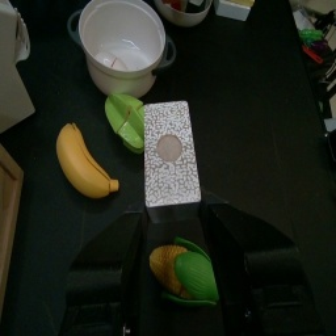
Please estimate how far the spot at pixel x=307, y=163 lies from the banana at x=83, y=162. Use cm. approximately 35.1 cm
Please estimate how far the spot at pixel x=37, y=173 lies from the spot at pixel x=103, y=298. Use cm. approximately 22.7 cm
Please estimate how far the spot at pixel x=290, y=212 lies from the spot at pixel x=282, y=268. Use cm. approximately 27.5 cm
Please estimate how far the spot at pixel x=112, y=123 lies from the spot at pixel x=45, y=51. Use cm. approximately 15.5 cm
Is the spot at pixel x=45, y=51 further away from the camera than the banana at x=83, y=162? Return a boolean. true
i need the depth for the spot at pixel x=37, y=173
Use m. approximately 0.247 m
